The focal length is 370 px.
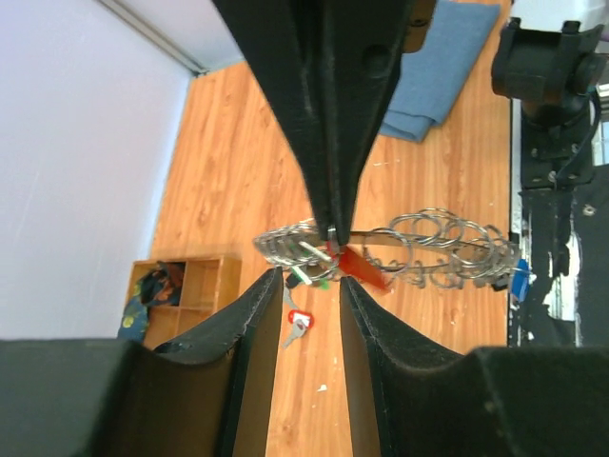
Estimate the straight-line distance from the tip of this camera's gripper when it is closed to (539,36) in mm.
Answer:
334

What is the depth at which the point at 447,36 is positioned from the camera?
52.8 cm

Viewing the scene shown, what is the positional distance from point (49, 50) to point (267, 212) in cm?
51.6

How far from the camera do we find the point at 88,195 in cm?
74.0

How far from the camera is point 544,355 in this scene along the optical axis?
1.33 inches

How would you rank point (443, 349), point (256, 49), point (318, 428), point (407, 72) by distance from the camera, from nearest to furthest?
point (443, 349), point (256, 49), point (318, 428), point (407, 72)

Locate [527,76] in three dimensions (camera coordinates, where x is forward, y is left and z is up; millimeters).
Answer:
(341, -201, 144)

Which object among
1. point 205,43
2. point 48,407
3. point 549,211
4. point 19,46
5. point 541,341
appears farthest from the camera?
point 205,43

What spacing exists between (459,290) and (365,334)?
1.334ft

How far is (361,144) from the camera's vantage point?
119 mm

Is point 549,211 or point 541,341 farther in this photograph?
point 549,211

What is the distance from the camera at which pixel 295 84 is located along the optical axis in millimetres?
106

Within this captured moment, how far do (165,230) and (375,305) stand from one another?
0.783m

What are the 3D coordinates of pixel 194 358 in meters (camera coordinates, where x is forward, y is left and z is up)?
(0.042, 0.013, -0.014)

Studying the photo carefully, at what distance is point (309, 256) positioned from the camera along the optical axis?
0.170 meters

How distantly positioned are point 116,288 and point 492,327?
2.353ft

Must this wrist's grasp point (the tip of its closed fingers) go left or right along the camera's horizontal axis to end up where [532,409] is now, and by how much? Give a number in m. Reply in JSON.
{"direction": "right", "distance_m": 0.019}

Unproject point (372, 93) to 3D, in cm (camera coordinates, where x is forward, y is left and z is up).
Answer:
(10.6, -1.8, 3.9)

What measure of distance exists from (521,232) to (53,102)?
0.816 meters

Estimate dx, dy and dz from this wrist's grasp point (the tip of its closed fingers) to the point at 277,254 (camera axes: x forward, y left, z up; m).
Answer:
(0.035, 0.016, 0.007)

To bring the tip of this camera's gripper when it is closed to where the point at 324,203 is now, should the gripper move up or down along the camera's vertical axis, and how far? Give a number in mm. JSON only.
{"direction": "up", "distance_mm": 29}

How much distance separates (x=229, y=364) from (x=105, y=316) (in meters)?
0.833

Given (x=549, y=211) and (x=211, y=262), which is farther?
(x=211, y=262)

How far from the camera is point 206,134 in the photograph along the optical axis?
2.693 ft

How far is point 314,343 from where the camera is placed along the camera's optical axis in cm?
53.8

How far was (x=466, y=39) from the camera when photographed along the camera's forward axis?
51.4 centimetres

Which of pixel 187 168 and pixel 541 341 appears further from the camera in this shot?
pixel 187 168
